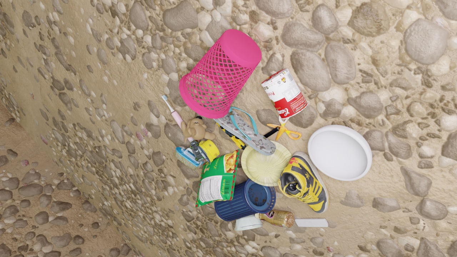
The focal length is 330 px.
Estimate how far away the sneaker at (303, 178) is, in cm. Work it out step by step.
Edge pixels: (280, 176), (328, 203)
Physical size across the line of sight ~ 17.9 cm
Size in pixels = sqrt((328 - 280)**2 + (203 - 176)**2) = 55 px
Distance from the camera = focal length * physical size / size in pixels = 330 * 17.9 / 55 = 107.4 cm
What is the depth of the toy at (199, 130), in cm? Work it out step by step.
Edge pixels: (183, 134), (214, 134)
Physical size across the line of sight ~ 12.1 cm
Size in pixels = 214 - 183 = 31 px
Distance from the camera = focal length * physical size / size in pixels = 330 * 12.1 / 31 = 128.8 cm
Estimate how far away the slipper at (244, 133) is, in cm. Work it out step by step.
Edge pixels: (228, 113), (271, 154)
Physical size across the line of sight ~ 19.7 cm
Size in pixels = sqrt((271 - 228)**2 + (154 - 113)**2) = 59 px
Distance from the camera = focal length * physical size / size in pixels = 330 * 19.7 / 59 = 110.2 cm
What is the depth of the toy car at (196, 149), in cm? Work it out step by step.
Edge pixels: (193, 139), (201, 161)
Physical size across the line of sight ~ 9.6 cm
Size in pixels = sqrt((201 - 193)**2 + (161 - 139)**2) = 23 px
Distance from the camera = focal length * physical size / size in pixels = 330 * 9.6 / 23 = 137.7 cm
